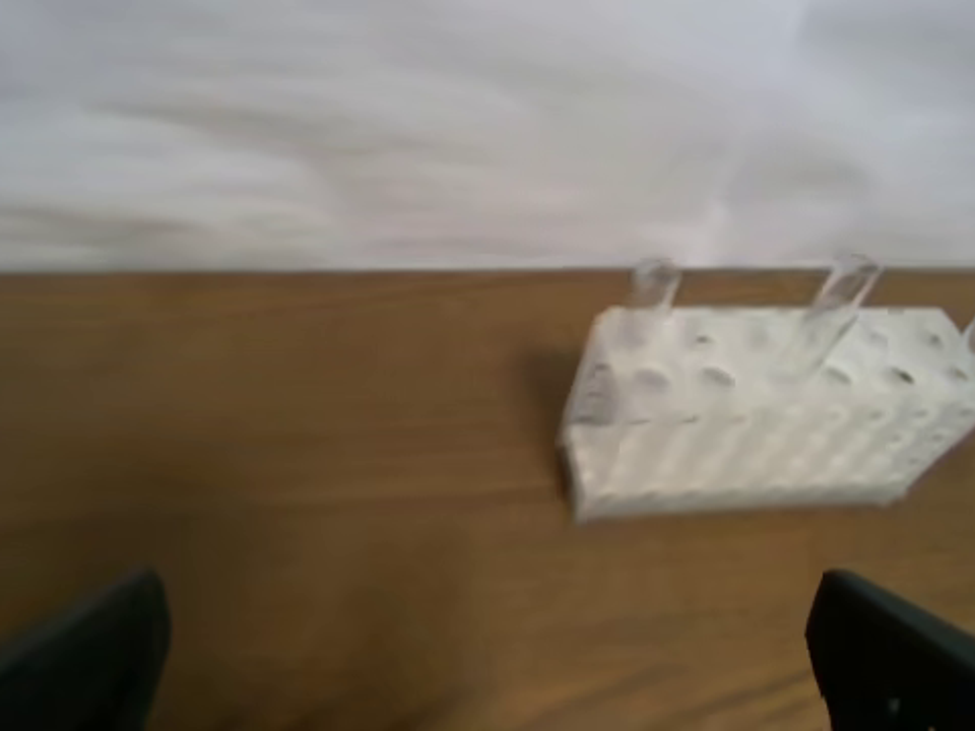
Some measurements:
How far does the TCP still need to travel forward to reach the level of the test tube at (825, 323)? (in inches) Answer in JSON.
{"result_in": 9}
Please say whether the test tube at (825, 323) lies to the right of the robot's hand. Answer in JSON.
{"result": true}
